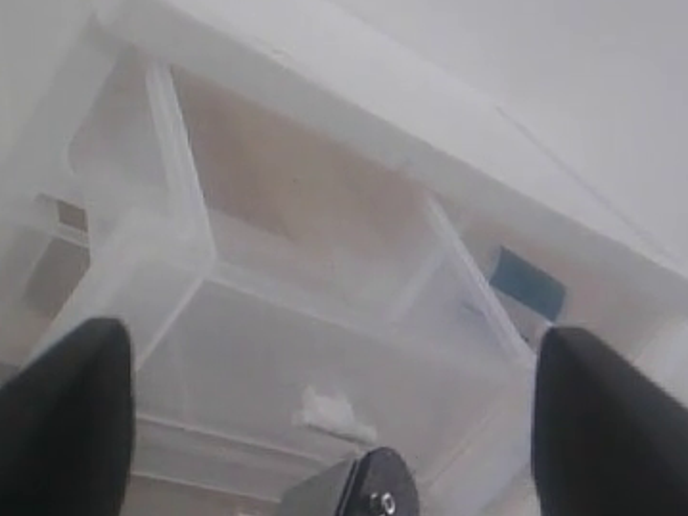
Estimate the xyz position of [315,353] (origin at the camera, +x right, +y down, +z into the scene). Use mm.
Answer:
(-9, 29, 287)

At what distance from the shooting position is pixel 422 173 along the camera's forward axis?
1.235 feet

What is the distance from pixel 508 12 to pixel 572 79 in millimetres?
71

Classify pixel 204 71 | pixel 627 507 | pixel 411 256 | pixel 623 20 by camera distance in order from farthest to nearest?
pixel 623 20, pixel 411 256, pixel 204 71, pixel 627 507

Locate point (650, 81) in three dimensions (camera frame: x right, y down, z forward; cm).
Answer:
(20.4, -11.7, 62.1)

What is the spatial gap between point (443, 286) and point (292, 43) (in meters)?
0.123

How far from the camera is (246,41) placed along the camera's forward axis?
0.328 metres

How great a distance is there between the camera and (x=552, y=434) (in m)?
0.115

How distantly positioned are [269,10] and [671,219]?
0.408 meters

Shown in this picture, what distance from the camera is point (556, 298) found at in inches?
17.80

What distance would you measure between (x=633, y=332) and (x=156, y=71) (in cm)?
28.3

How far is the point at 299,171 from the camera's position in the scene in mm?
375

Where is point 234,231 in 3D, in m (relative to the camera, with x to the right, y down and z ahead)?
(-0.044, -0.011, 0.382)

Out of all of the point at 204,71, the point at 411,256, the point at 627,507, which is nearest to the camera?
the point at 627,507

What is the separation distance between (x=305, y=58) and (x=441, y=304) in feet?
0.405

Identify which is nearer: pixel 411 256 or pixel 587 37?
pixel 411 256

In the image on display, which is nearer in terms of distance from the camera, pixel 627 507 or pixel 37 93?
pixel 627 507

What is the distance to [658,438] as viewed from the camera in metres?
0.090

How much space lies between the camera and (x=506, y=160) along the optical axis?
454mm

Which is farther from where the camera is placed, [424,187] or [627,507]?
[424,187]

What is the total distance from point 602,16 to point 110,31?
1.227 feet

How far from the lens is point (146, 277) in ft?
0.786

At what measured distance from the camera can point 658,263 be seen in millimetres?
452
